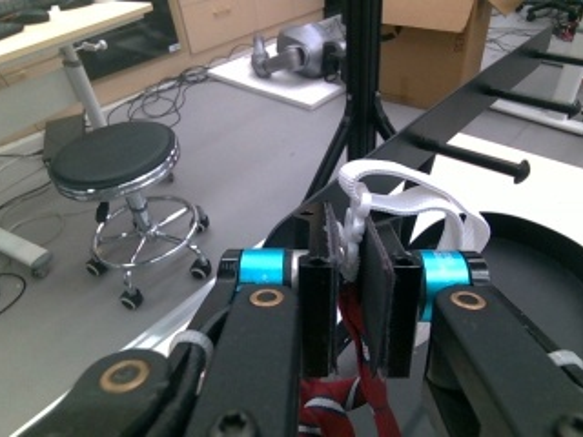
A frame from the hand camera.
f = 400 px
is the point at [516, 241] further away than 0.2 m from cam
Yes
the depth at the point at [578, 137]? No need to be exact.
1.6 m
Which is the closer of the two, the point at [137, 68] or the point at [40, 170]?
The point at [40, 170]
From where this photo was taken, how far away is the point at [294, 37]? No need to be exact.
2.2 m
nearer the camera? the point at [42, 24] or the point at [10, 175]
The point at [42, 24]
